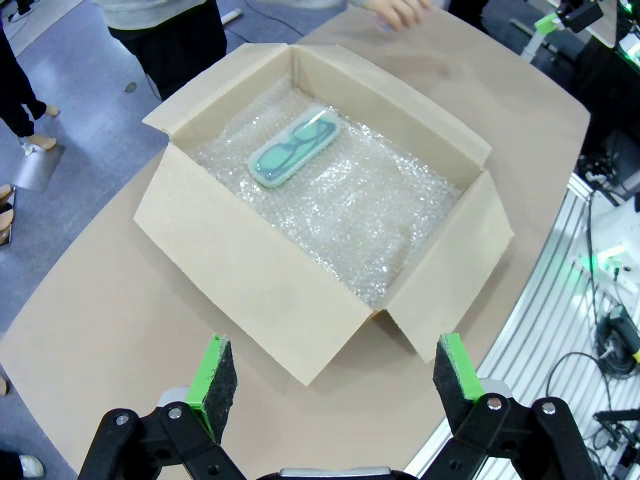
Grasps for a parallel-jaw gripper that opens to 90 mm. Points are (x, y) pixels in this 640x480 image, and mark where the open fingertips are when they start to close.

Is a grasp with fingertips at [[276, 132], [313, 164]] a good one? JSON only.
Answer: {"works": true}

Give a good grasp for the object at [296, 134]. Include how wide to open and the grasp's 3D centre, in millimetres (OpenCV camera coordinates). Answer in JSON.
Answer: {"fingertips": [[275, 131], [316, 164]], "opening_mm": 90, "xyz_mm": [-38, -152, 548]}

